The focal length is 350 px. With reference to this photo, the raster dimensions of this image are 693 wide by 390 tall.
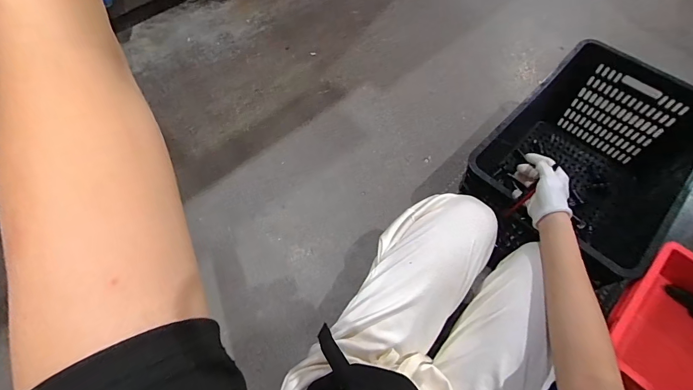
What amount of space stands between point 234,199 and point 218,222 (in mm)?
84

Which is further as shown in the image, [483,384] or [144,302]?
[483,384]

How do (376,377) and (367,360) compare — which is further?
(367,360)

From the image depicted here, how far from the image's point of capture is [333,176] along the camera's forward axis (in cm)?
108.2

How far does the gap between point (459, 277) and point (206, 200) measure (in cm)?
79.6

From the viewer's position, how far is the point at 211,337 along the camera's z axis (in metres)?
0.149

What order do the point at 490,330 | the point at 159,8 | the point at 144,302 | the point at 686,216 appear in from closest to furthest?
the point at 144,302
the point at 490,330
the point at 686,216
the point at 159,8

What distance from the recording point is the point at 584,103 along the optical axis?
1.051 meters

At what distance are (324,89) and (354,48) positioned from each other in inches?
9.90

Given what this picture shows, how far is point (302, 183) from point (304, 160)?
0.081m

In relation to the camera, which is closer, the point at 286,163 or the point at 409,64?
the point at 286,163

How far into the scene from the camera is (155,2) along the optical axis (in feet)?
4.728

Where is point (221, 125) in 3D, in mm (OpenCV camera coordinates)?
(-425, -237, 1194)

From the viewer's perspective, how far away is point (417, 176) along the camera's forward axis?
3.566 ft

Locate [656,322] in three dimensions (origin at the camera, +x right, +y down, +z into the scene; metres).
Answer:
(0.594, 0.244, 0.650)

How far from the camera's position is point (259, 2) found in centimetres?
151.7

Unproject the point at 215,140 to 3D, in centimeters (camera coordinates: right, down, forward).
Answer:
(-43.3, -18.0, 116.5)

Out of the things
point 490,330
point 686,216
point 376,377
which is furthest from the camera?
point 686,216

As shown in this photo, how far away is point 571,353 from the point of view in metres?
0.417

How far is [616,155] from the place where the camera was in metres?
1.111

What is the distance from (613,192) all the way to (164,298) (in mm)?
1268

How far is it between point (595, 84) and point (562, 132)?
0.210 m

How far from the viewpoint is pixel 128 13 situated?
1.419 meters
